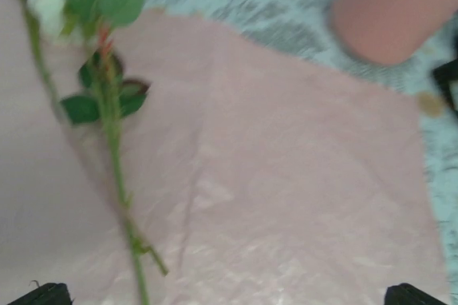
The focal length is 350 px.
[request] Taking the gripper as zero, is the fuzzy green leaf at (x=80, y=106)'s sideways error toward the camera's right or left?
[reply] Left.
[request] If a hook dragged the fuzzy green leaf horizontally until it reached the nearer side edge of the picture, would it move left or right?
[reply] Left.
